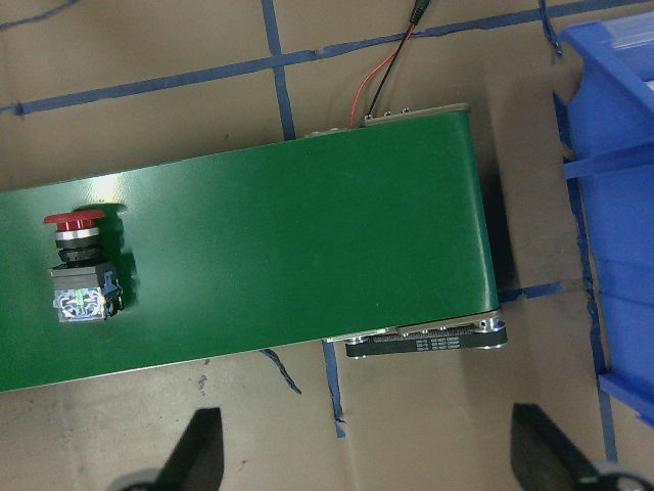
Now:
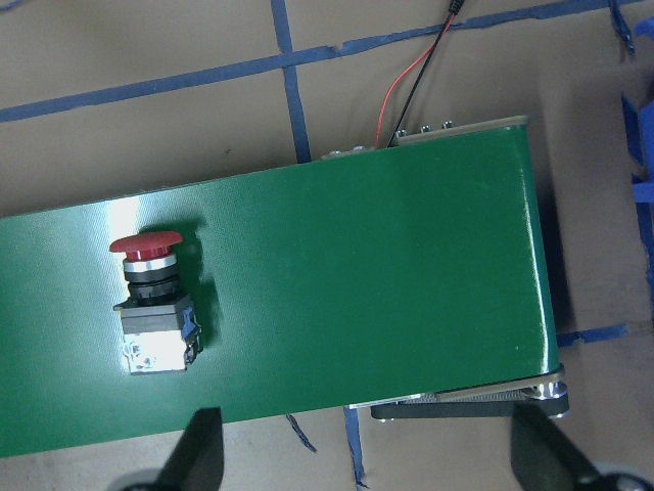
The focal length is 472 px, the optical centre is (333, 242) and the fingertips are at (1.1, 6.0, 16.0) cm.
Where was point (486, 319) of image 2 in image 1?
[436, 267]
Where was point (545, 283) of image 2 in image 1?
[485, 238]
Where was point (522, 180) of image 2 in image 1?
[465, 154]
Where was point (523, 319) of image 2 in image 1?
[466, 267]
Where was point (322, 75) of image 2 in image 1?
[305, 74]
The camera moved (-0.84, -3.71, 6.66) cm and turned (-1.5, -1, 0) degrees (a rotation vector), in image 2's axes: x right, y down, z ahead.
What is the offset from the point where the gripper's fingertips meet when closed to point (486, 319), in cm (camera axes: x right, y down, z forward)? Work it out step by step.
Match in image 1: (436, 267)
Lens distortion: small
Corrected for the turn = (436, 267) rotated by (1.5, 1, 0) degrees = (445, 255)
Parallax in y = 255 - 319 = -64 px
Pixels from centre = 255 - 242 = 13 px
Depth = (focal length × move down - pixels from centre × move ahead) / parallax = (472 × (-3.71) - 13 × 6.66) / (-64) = (-1751.12 - 86.58) / (-64) = -1837.7 / (-64) = 28.7 cm
Right of the camera = (x - centre x) × depth / focal length = (486 - 333) × 28.7 / 472 = 9.3 cm
Down from the camera = (y - centre y) × depth / focal length = (319 - 242) × 28.7 / 472 = 4.7 cm
From the fingertips = (right, down, depth) - fingertips = (9.3, 4.7, 28.7) - (1.1, 6.0, 16.0) = (8.2, -1.3, 12.7) cm
Between the fingers? no
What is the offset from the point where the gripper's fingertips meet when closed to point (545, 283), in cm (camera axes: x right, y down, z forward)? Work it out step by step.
Match in image 1: (485, 238)
Lens distortion: small
Corrected for the turn = (485, 238) rotated by (1.5, 1, 0) degrees = (494, 226)
Parallax in y = 226 - 283 = -57 px
Pixels from centre = 226 - 242 = -16 px
Depth = (focal length × move down - pixels from centre × move ahead) / parallax = (472 × (-3.71) - (-16) × 6.66) / (-57) = (-1751.12 - (-106.56)) / (-57) = -1644.56 / (-57) = 28.9 cm
Right of the camera = (x - centre x) × depth / focal length = (545 - 333) × 28.9 / 472 = 13.0 cm
Down from the camera = (y - centre y) × depth / focal length = (283 - 242) × 28.9 / 472 = 2.5 cm
From the fingertips = (right, down, depth) - fingertips = (13.0, 2.5, 28.9) - (1.1, 6.0, 16.0) = (11.9, -3.5, 12.9) cm
Between the fingers? no
